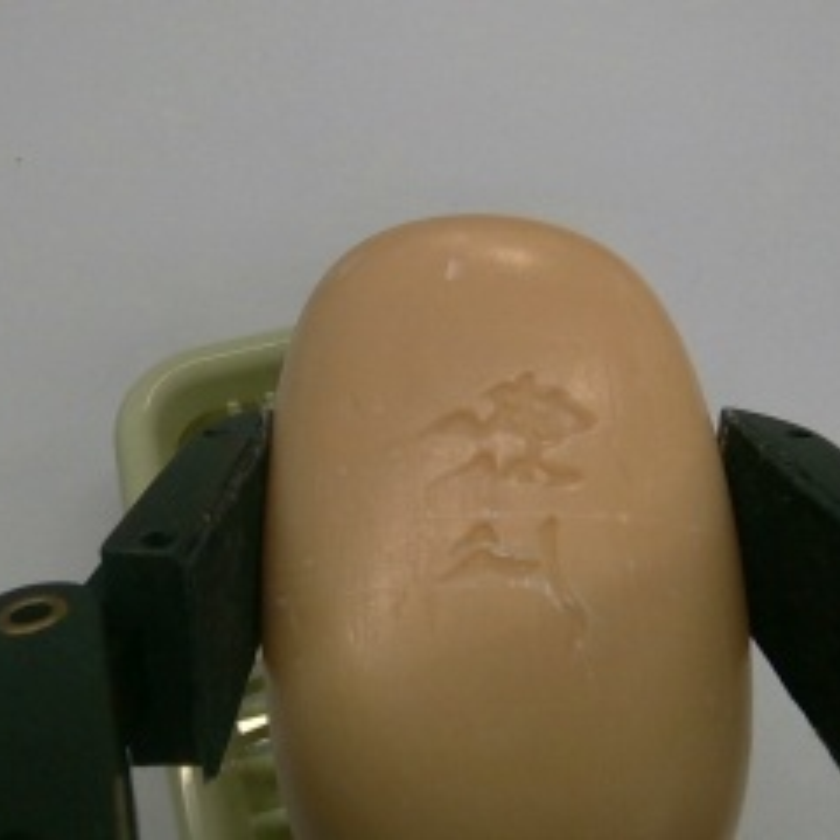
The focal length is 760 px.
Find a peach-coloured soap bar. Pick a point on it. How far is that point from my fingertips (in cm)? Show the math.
Where the fingertips would meet: pixel (481, 470), depth ≈ 11.4 cm
Peach-coloured soap bar: pixel (505, 610), depth ≈ 7.3 cm
Ahead = object depth − fingertip depth = 7.3 − 11.4 = -4.1 cm
Right of the fingertips ≈ -0.1 cm
Down from the fingertips ≈ 1.1 cm
Straight-line distance = √(ahead² + right² + down²) = √((-4.1)² + (-0.1)² + 1.1²) = 4.2 cm
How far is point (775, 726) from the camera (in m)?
0.166
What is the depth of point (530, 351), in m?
0.086
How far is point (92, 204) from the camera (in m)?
0.227
